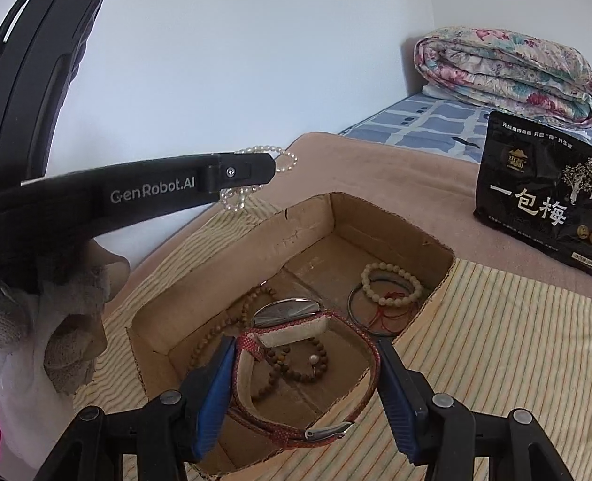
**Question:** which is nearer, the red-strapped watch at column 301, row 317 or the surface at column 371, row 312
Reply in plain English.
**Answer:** Of the red-strapped watch at column 301, row 317 and the surface at column 371, row 312, the lower depth value goes to the red-strapped watch at column 301, row 317.

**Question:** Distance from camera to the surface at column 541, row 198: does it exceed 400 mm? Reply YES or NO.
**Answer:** NO

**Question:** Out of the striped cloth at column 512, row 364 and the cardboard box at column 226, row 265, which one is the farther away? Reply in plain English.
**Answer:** Of the pair the striped cloth at column 512, row 364 and the cardboard box at column 226, row 265, the one farther out is the cardboard box.

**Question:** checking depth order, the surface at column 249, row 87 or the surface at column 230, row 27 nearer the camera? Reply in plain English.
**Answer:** Between the surface at column 249, row 87 and the surface at column 230, row 27, the one that comes first in depth is the surface at column 230, row 27.

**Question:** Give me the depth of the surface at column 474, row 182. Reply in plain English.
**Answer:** By my estimate, the surface at column 474, row 182 is 403 mm from the camera.

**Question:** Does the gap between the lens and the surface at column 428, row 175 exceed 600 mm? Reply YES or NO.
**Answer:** NO

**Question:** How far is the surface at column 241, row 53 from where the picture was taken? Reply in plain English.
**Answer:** The surface at column 241, row 53 is at a depth of 436 mm.

